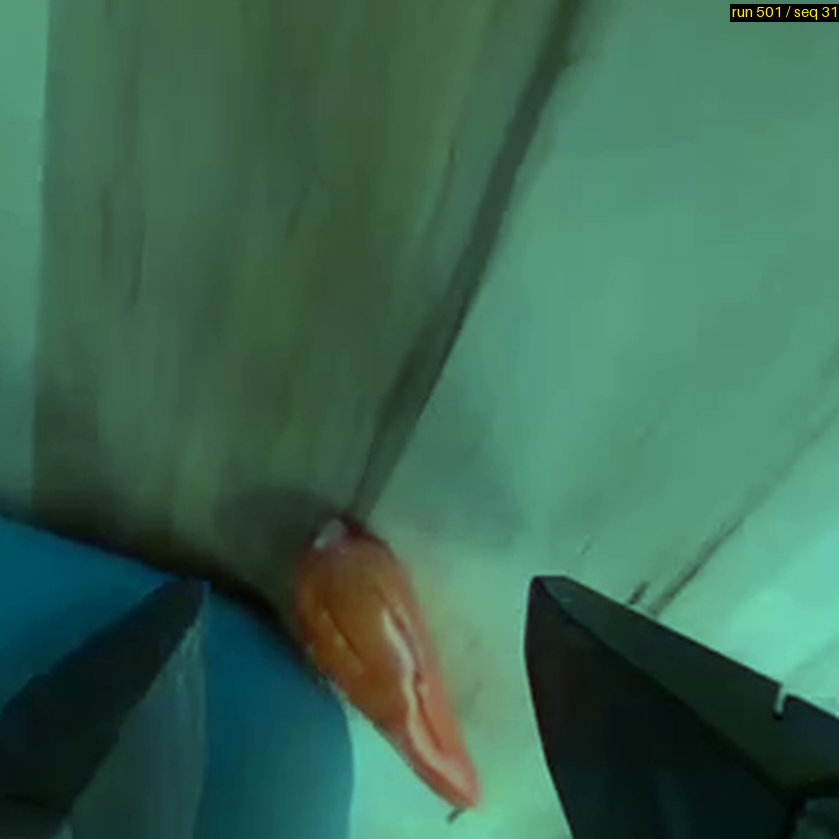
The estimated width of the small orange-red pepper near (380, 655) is 1.4 cm.
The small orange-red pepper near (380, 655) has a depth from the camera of 11.8 cm.
